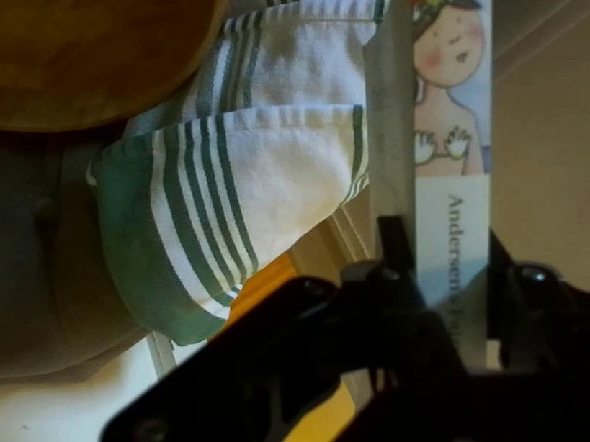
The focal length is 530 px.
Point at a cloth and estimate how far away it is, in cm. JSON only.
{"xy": [232, 167], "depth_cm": 35.4}
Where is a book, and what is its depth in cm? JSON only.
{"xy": [427, 48], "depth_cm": 12.5}
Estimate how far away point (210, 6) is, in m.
0.346
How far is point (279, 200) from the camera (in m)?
0.377
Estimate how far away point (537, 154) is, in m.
1.312
